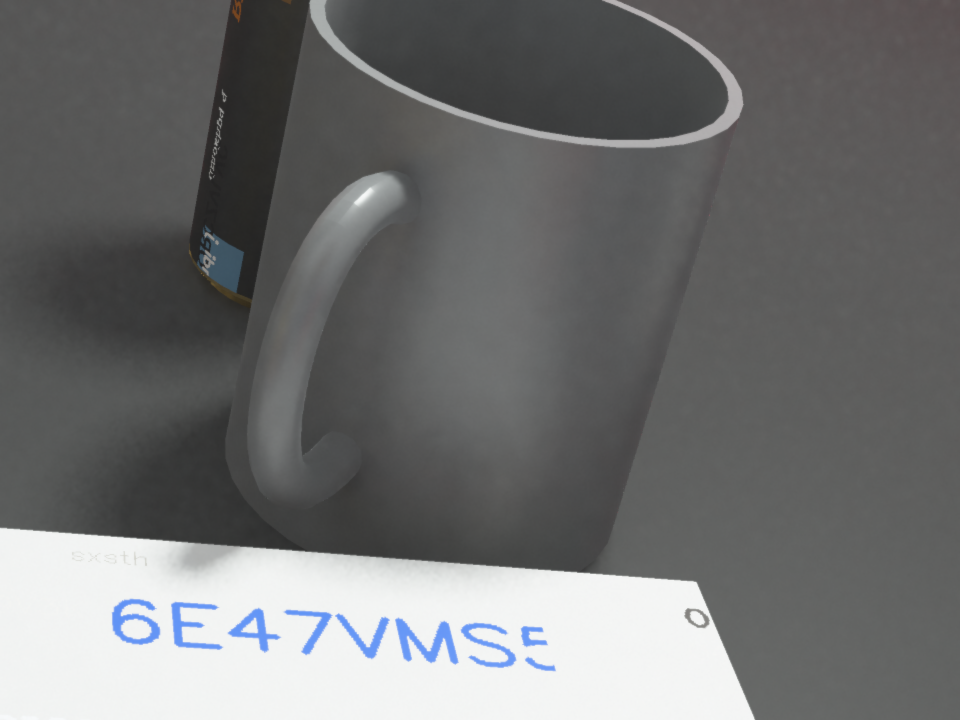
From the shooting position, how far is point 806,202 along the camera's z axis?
656 millimetres

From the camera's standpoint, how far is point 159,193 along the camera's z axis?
1.846 ft

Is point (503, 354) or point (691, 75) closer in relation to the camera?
point (503, 354)

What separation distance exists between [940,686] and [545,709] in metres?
0.116

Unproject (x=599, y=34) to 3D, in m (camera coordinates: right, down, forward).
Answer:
(0.026, -0.071, 0.460)

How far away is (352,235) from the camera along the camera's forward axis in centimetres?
37.5

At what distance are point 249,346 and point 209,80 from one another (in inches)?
8.27

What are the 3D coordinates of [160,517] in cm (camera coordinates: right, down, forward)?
(-6.6, 3.3, 43.5)

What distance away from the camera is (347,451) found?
41.9 centimetres

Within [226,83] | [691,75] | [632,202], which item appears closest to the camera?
[632,202]

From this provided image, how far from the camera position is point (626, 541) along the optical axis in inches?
18.38

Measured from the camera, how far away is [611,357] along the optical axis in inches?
16.41

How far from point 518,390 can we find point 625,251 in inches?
1.37

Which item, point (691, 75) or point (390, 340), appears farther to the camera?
point (691, 75)

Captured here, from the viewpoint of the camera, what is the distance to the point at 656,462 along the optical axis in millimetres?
499

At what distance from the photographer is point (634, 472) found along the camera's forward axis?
493 mm

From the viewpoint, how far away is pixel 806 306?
23.28 inches

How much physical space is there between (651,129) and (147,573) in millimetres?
155

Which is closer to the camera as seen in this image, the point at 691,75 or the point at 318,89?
the point at 318,89

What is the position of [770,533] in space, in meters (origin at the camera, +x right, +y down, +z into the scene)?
(0.067, 0.040, 0.483)

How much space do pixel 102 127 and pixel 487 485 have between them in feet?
0.720

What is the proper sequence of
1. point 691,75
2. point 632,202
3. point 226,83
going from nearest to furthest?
point 632,202 < point 691,75 < point 226,83

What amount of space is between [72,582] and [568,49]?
170 mm
